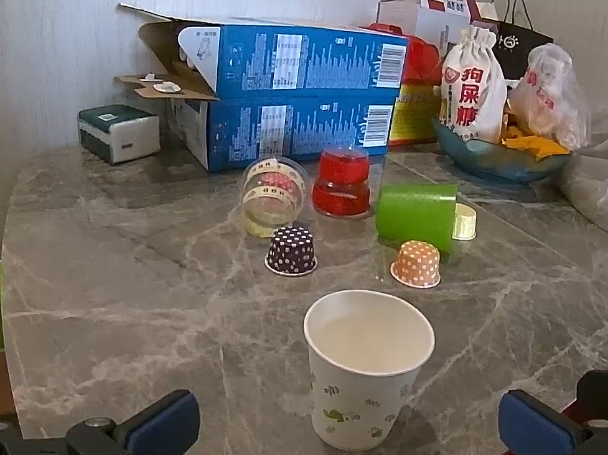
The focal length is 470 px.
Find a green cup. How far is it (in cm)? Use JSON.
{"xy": [417, 217], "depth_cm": 46.4}
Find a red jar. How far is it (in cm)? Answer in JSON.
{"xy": [342, 183], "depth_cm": 51.4}
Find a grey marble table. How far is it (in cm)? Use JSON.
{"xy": [130, 283], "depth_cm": 38.7}
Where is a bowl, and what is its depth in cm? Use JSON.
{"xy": [504, 158], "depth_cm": 65.0}
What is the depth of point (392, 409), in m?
0.253
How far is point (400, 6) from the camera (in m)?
0.830
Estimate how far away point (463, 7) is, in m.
0.853
